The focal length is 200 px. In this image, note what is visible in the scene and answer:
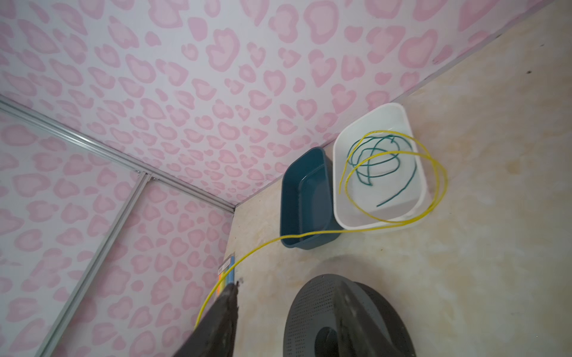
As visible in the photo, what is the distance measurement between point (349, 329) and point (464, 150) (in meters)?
0.389

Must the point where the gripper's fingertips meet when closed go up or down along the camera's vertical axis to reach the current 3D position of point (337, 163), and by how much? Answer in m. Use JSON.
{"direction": "up", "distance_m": 0.085}

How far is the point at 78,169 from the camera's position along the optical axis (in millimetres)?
696

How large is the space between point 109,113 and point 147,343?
0.714 meters

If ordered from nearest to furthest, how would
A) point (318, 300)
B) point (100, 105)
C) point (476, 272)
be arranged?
point (476, 272)
point (318, 300)
point (100, 105)

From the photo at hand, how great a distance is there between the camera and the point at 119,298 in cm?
65.1

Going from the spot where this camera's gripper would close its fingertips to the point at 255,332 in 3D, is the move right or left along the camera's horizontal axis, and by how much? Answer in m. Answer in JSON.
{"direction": "left", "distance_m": 0.075}

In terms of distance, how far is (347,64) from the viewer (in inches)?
18.23

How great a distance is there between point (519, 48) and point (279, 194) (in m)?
0.616

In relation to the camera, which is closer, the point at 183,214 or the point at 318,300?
the point at 318,300

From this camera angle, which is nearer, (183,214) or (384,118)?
(384,118)

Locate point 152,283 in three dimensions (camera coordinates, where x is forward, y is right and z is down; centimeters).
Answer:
(72.0, -47.5, 35.0)

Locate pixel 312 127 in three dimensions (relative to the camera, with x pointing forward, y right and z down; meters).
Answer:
(0.608, 0.087, -0.149)

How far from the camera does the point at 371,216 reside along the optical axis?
15.27 inches

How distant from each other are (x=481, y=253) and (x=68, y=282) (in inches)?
38.56

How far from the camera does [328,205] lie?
506 mm

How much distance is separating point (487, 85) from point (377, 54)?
205mm

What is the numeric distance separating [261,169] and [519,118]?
26.00 inches

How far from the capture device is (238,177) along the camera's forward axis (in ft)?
2.743

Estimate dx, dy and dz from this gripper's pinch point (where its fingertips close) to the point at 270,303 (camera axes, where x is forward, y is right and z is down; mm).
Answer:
(426, -34, 251)

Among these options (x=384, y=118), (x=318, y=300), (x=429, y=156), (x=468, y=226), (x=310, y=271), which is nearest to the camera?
(x=468, y=226)

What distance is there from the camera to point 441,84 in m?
0.414

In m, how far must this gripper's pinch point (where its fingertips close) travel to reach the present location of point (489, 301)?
0.305

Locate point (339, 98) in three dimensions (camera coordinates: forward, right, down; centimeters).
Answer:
(52.8, 14.6, -20.2)

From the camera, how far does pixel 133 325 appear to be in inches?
25.53

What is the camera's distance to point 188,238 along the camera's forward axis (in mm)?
855

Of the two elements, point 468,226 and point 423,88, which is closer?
point 468,226
